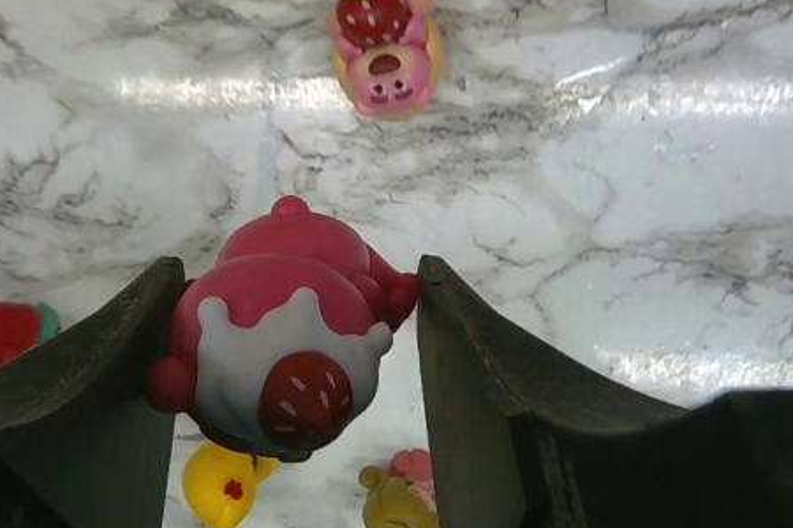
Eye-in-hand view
Side to side, the width of the red toy at (281, 337) is about 3.6 cm.
Comparing how far the strawberry-topped toy at (383, 29) and the red toy at (281, 337) are from the camera, the farther is the strawberry-topped toy.
The distance between the lens and the yellow toy at (222, 477) is 31.8 cm.
The straight-line distance between the strawberry-topped toy at (383, 29) and the yellow toy at (222, 477) is 21.6 cm.
